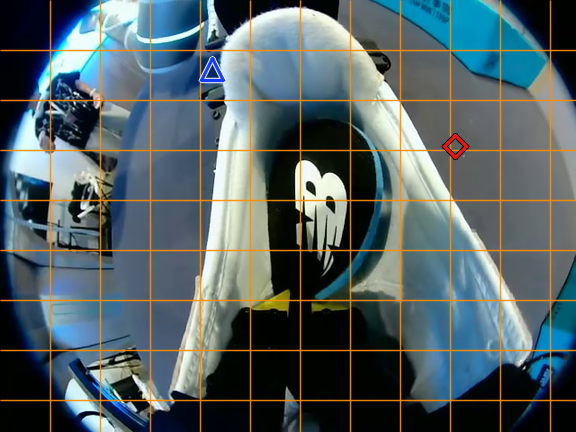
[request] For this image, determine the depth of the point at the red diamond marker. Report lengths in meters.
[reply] 0.125 meters
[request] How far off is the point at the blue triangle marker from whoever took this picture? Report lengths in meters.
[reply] 0.203 meters
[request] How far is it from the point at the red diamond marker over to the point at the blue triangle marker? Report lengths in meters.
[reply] 0.340 meters
